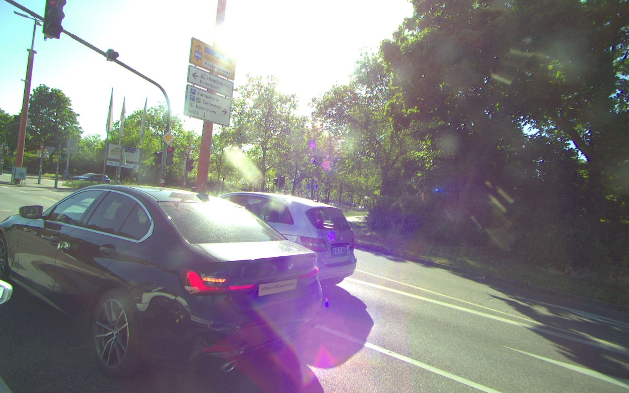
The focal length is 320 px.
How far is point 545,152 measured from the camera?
10.8 m

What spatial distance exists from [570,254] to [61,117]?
220ft

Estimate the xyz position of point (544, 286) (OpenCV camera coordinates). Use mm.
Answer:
(6357, 2176, 8978)

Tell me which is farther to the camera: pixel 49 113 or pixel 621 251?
pixel 49 113

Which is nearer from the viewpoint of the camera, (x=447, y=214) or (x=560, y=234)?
(x=560, y=234)

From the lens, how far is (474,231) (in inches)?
533

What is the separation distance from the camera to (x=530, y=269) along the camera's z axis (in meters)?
11.0

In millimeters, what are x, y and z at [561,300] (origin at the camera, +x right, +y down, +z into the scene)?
(6185, 2312, 8146)

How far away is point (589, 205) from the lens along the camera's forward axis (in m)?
13.2

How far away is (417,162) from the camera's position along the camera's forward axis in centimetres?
1413

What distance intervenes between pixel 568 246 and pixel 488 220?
292 centimetres

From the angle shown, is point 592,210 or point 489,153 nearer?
point 489,153

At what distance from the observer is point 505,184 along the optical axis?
1637 cm

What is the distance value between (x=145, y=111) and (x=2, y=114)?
39837mm

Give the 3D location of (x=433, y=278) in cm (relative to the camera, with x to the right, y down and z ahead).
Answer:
(319, 191, 874)

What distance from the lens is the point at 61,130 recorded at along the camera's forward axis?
181 feet

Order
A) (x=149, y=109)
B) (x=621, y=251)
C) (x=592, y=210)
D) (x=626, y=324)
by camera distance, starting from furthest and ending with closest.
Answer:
(x=149, y=109) → (x=592, y=210) → (x=621, y=251) → (x=626, y=324)

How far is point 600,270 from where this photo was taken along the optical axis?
33.7 feet

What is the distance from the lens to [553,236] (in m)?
11.3

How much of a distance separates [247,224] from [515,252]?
38.2 ft

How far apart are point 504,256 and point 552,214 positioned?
3408mm

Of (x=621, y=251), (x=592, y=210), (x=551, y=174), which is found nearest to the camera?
(x=621, y=251)

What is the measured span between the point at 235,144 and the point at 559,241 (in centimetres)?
3305
